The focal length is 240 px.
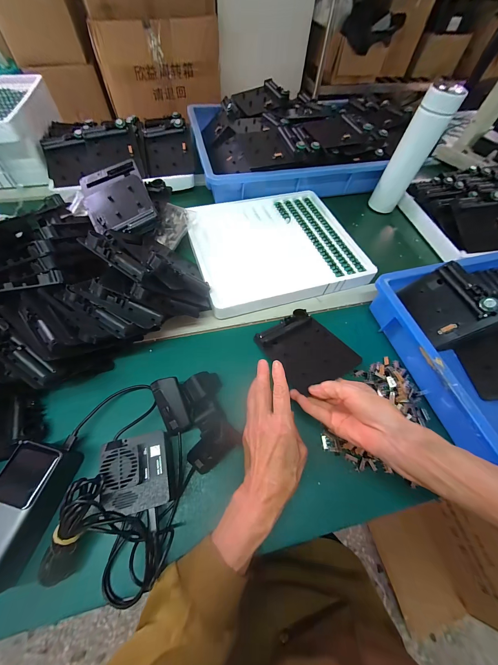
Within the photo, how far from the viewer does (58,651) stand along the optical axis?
0.704 m

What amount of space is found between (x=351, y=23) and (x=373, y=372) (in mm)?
2064

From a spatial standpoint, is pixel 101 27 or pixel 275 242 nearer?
pixel 275 242

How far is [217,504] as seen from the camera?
0.293 m

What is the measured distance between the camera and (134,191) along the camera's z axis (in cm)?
44.5

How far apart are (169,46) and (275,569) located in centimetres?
214.8

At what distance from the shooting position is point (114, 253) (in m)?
0.317

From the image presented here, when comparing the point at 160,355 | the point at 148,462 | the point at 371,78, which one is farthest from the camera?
the point at 371,78

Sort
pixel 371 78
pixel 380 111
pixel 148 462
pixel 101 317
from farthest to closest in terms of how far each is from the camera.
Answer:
pixel 371 78 > pixel 380 111 > pixel 101 317 > pixel 148 462

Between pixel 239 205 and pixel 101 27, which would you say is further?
pixel 101 27

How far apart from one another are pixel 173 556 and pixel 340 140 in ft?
2.650

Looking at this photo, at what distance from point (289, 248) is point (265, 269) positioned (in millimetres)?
89

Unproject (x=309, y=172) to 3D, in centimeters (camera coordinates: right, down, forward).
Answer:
(13.3, -36.3, 55.2)

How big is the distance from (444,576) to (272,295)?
46.21 inches

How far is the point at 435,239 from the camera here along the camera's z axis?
0.557 metres

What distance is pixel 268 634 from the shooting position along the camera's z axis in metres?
0.270

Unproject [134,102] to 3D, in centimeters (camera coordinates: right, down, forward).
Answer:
(-67.3, -133.9, 138.5)

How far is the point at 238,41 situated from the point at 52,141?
161.5 cm

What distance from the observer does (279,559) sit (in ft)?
1.321

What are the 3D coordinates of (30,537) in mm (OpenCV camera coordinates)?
(-234, 218, 249)

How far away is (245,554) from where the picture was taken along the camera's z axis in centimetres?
23.1

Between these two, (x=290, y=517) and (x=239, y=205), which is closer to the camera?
(x=290, y=517)

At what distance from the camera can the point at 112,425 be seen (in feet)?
1.078
